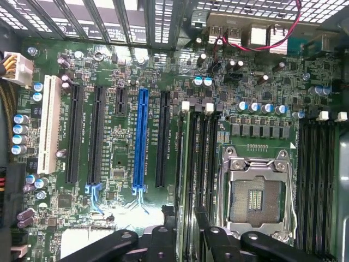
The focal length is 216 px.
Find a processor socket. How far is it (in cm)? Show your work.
Location: (256, 194)
Opposite edges: (228, 195), (291, 192)
Span in pixels = sqrt((291 - 228)^2 + (195 - 192)^2) = 63 px
True span ≈ 6.6 cm
Depth = focal length * true span / span in pixels = 216 * 6.6 / 63 = 22.6 cm
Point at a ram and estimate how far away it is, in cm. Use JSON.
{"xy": [185, 164], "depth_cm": 20.7}
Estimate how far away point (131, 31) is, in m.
0.182
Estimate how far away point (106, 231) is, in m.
0.196
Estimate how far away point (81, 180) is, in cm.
19.9
